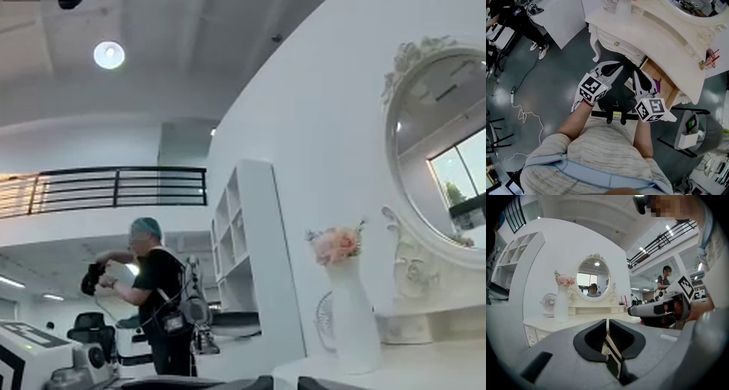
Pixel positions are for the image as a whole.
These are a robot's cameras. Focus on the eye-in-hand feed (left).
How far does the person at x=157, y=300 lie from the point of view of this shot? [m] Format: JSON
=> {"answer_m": 1.14}
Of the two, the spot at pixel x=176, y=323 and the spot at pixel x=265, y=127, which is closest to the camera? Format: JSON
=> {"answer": "spot at pixel x=176, y=323"}
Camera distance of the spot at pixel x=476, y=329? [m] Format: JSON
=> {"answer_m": 0.28}
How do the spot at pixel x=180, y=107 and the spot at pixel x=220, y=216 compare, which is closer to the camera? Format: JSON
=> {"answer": "spot at pixel x=220, y=216"}
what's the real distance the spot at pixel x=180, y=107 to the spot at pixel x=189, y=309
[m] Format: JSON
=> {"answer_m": 4.42}
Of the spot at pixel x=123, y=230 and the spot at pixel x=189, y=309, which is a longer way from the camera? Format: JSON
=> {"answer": "spot at pixel x=123, y=230"}
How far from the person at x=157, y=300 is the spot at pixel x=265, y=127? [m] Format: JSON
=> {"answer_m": 1.37}
